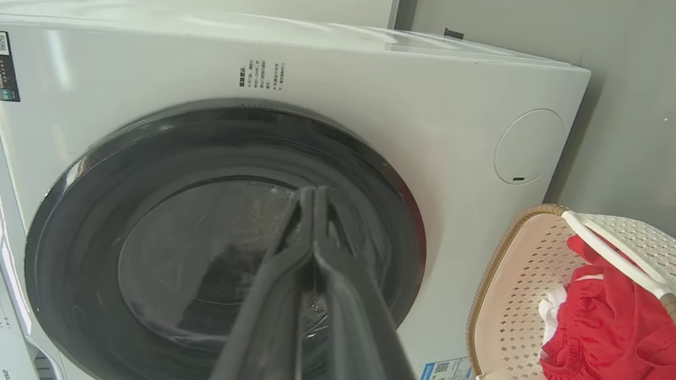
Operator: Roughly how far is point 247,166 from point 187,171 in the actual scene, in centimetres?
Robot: roughly 6.5 centimeters
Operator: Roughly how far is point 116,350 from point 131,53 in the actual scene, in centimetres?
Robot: roughly 38.1 centimeters
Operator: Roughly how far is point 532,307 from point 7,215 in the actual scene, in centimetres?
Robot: roughly 64.9 centimeters
